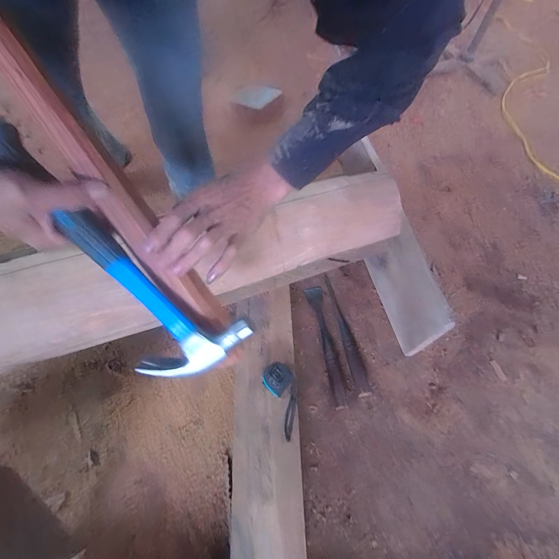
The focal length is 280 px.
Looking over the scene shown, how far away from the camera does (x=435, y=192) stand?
106.4 centimetres

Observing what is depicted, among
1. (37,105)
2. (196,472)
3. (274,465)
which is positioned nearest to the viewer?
(37,105)

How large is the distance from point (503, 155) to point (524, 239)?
0.42 metres

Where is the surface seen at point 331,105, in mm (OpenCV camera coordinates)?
(58, -194, 311)

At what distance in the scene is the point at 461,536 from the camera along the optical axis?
0.61 metres

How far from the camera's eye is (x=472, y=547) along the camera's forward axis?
1.980 feet

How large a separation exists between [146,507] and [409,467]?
62.8 centimetres

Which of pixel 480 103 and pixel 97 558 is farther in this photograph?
pixel 480 103

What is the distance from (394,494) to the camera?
643mm

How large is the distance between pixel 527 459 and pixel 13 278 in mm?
1191

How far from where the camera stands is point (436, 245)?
0.95 m

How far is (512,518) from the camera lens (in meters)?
0.62

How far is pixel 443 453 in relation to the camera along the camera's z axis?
2.229 ft

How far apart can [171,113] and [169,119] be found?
0.01m

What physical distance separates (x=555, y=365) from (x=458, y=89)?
1233mm

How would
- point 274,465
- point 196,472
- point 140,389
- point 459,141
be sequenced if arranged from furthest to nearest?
point 459,141
point 140,389
point 196,472
point 274,465

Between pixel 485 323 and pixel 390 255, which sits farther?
pixel 485 323

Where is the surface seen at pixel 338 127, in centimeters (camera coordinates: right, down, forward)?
(6.6, -17.0, 31.1)

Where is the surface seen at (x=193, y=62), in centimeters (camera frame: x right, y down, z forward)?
(-14.9, -37.7, 48.3)

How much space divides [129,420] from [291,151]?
0.77 metres

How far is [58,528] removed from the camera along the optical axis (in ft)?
1.62

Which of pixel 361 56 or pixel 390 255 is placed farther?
pixel 390 255

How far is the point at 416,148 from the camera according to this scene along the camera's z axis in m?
1.19
